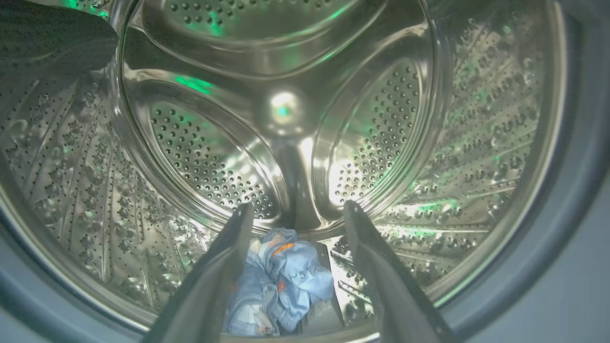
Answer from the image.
Tell me how far into the scene the surface at (x=261, y=280) sits, measured from the camera. (Unit: millimeters) Answer in a sentence. The distance from the camera to the surface at (x=261, y=280) is 310 millimeters.
Need the closer of the surface at (x=111, y=299) and the surface at (x=60, y=297) to the camera. Answer in a sentence. In the depth comparison of the surface at (x=111, y=299) and the surface at (x=60, y=297), the closer one is the surface at (x=60, y=297).
Estimate how far from the lens the surface at (x=93, y=320) is. (Unit: millimeters) Answer in a sentence. The surface at (x=93, y=320) sits 145 millimeters from the camera.
Which of the surface at (x=293, y=288) and the surface at (x=115, y=321) is at the front, depth-wise? Answer in a sentence. Depth-wise, of the surface at (x=293, y=288) and the surface at (x=115, y=321), the nearer is the surface at (x=115, y=321).
How far away from the viewer does the surface at (x=285, y=305) sit (millimeters)? Answer in a sentence. Looking through the camera, the surface at (x=285, y=305) is about 283 millimeters away.
